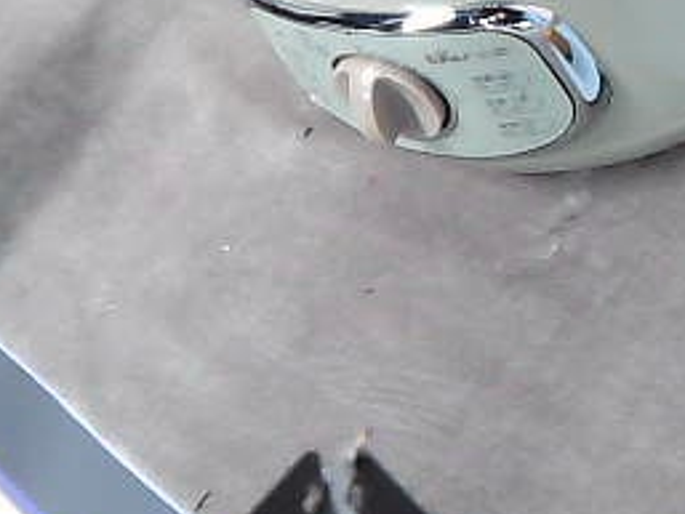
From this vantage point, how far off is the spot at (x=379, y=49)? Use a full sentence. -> The distance between the lens and the spot at (x=379, y=49) is 14.0 inches.
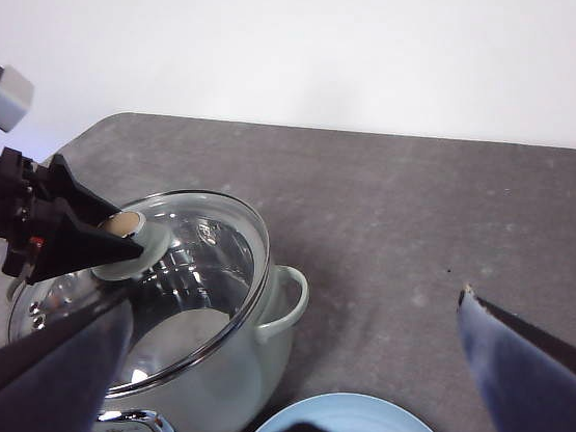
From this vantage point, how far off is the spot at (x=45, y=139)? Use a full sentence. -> The distance between the lens and the spot at (x=45, y=139) is 48.8 inches.
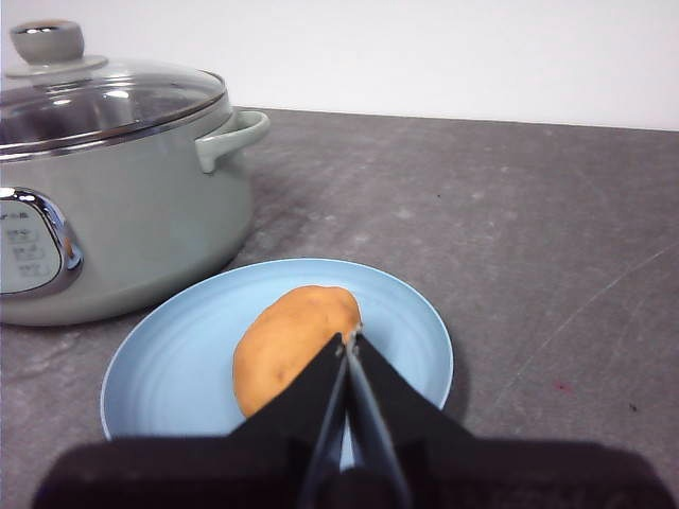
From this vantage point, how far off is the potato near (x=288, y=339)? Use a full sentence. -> The distance between the lens and the potato near (x=288, y=339) is 9.5 inches.
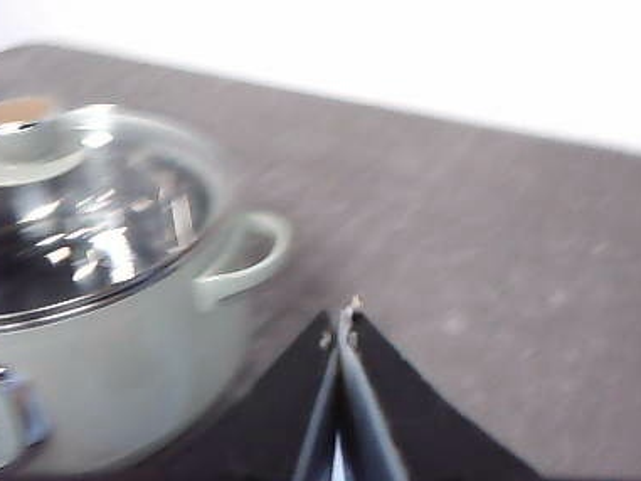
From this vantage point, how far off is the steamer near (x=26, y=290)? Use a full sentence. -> The distance between the lens and the steamer near (x=26, y=290) is 21.1 inches.
